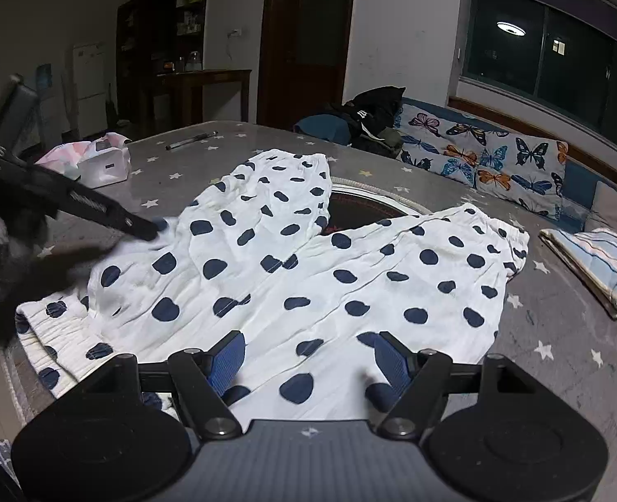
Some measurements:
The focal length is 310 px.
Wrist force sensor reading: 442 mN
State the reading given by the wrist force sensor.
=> 442 mN
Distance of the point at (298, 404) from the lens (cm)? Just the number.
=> 15.7
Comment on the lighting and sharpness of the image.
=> The indoor lighting is moderate and the cloth is fairly sharp, but the dark object at the left edge is blurred.
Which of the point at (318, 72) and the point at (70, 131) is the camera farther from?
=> point at (70, 131)
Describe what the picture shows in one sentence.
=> A white cloth with dark spots lies crumpled on a grey surface printed with white stars, with black gripper parts in the foreground and cushions with a butterfly print in the background.
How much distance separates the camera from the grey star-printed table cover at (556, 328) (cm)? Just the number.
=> 23.2
